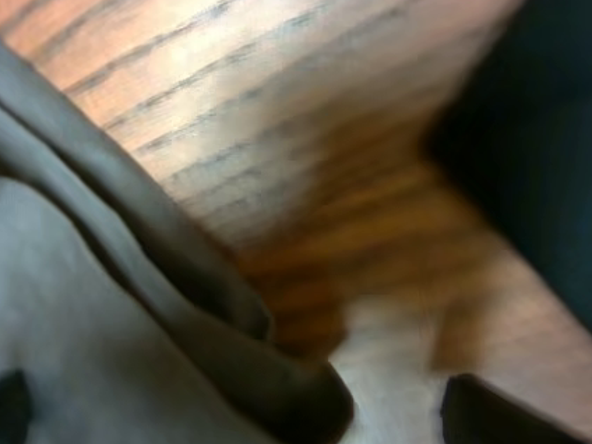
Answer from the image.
The estimated depth of the spot at (309, 441) from the camera is 11.0 cm.
In camera coordinates, the spot at (224, 111) has a depth of 9.5 cm.
From the viewpoint of this photo, the spot at (520, 358) is 10.7 cm away.
The spot at (285, 366) sits 10.5 cm from the camera.
Relative to the camera, the spot at (302, 85) sits at a depth of 9.4 cm.
The depth of the spot at (52, 229) is 9.8 cm.
From the lens, the spot at (363, 39) is about 9.1 cm away.
